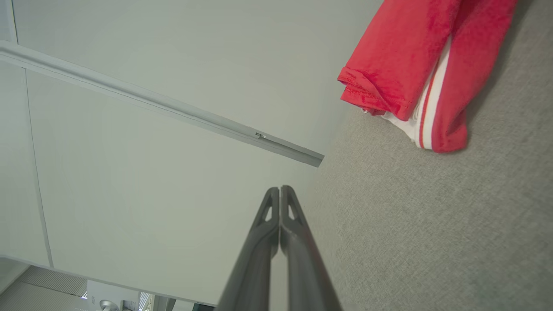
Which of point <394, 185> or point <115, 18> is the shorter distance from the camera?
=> Point <394, 185>.
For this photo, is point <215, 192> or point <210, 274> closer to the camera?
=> Pretty sure it's point <215, 192>.
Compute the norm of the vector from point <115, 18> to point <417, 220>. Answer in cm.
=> 81.5 cm
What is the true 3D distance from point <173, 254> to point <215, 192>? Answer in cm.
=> It's about 41.3 cm.
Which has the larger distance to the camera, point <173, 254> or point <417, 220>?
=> Point <173, 254> sits farther back.
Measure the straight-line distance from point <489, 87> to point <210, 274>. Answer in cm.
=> 116.9 cm
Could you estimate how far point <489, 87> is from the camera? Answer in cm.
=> It's 15.6 cm away.
